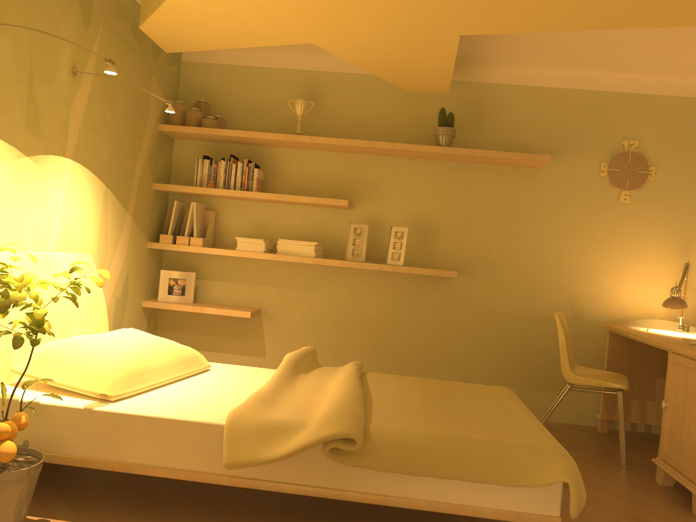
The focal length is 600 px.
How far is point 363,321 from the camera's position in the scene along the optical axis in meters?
4.26

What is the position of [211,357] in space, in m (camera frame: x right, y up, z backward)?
(-0.98, -0.70, -4.35)

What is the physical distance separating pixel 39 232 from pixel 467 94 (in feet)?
9.38

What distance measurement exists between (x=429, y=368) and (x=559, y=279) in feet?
3.57

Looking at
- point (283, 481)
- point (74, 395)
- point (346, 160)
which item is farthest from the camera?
point (346, 160)

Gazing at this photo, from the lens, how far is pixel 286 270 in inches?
169

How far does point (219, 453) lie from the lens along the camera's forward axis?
6.93 feet

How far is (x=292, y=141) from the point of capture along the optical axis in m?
4.03

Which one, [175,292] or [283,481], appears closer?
[283,481]

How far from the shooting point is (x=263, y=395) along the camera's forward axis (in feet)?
7.50

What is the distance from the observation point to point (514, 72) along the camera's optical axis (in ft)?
13.7

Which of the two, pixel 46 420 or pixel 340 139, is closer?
pixel 46 420

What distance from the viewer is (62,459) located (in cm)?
215

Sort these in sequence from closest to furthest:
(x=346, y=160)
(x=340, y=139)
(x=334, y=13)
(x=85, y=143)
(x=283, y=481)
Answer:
(x=283, y=481) → (x=334, y=13) → (x=85, y=143) → (x=340, y=139) → (x=346, y=160)

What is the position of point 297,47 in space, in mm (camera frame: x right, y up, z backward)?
(-347, 1465, -4132)

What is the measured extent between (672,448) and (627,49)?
7.51 feet

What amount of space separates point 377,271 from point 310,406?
203cm

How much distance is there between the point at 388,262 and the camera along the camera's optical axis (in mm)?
4065

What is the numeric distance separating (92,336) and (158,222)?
1.79 m

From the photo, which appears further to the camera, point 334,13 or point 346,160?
point 346,160

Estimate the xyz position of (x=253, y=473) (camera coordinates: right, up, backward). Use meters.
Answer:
(-0.33, -0.74, -2.10)

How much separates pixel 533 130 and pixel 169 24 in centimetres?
245

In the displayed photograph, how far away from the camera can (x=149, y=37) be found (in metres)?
3.46
